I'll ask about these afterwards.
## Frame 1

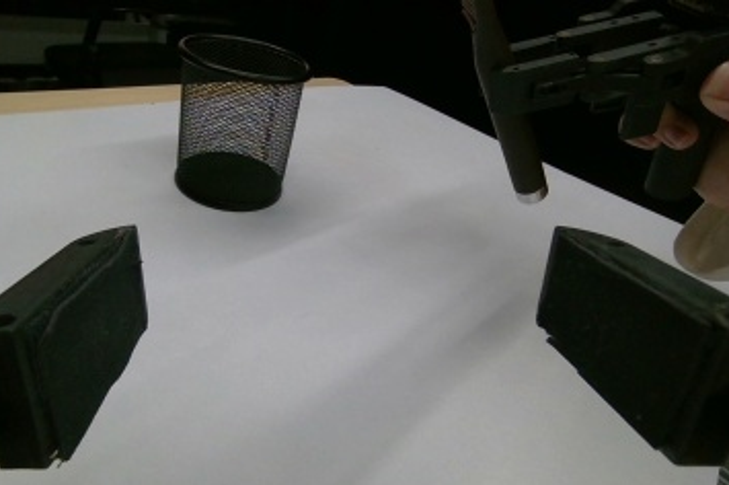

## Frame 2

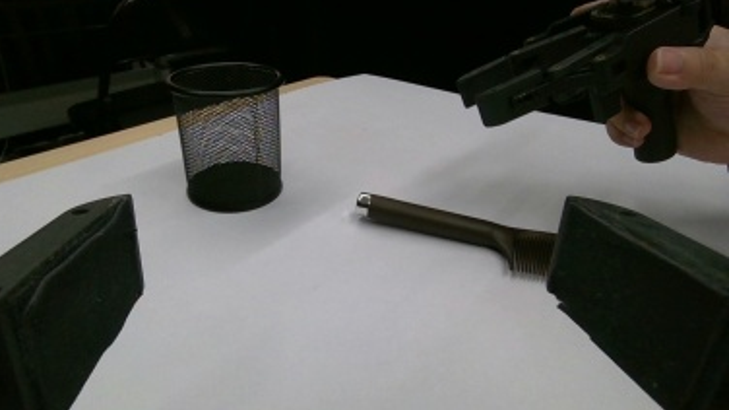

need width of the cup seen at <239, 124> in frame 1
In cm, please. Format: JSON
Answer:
{"answer_cm": 7.5}
